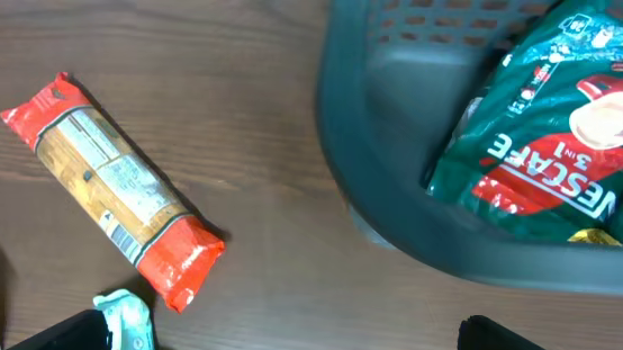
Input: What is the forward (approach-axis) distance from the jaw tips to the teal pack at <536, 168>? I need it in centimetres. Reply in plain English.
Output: 23.4 cm or so.
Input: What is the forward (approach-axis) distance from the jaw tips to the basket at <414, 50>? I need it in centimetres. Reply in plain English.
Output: 37.8 cm or so.
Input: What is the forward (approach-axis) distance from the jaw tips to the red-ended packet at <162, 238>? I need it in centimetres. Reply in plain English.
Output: 24.3 cm or so.
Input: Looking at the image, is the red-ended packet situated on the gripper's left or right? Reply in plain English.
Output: Left, judging by the image.
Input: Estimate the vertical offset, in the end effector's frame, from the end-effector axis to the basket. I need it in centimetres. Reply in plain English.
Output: Shift 4.6 cm up to line up.
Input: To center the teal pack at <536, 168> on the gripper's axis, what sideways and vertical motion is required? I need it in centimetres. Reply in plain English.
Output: Move the gripper 22.7 cm right and 4.2 cm down.
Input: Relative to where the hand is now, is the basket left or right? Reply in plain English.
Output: Right for the basket.
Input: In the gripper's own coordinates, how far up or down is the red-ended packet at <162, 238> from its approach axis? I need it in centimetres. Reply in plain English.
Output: It's 12.1 cm down in the gripper's frame.
